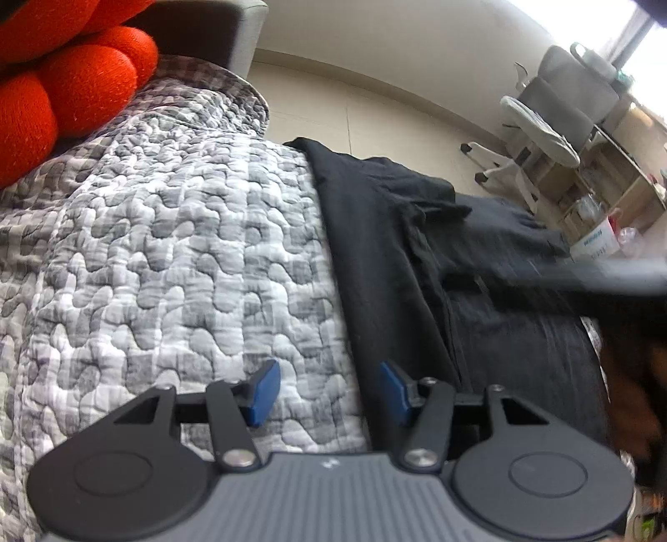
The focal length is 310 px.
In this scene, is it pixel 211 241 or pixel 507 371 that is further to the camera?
pixel 507 371

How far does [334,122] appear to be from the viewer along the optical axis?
1325 mm

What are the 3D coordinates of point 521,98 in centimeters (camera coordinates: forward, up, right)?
(133.5, 117.2, 115.4)

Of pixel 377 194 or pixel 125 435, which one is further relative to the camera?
pixel 377 194

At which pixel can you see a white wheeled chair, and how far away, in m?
[538,129], 1.099 m

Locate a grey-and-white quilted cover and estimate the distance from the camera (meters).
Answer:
(167,259), 0.184 meters

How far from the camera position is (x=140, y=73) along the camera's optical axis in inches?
10.57

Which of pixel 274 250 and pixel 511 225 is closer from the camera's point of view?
pixel 274 250

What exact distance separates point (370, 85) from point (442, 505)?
2234 mm

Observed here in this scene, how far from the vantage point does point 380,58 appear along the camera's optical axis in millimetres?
1581

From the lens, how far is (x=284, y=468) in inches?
2.46

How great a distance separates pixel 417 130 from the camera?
160.7cm

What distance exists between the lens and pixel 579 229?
1.516 meters

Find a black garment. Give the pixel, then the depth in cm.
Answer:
(417,267), 25.4 cm

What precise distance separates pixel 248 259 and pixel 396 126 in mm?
1653

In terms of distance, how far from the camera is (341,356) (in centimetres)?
19.5

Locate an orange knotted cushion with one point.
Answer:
(63, 84)

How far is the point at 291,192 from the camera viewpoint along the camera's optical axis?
0.859 feet

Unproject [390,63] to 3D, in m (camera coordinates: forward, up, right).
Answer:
(1.609, 1.501, 0.397)

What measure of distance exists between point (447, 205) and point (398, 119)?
64.35 inches

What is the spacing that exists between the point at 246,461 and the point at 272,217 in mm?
200
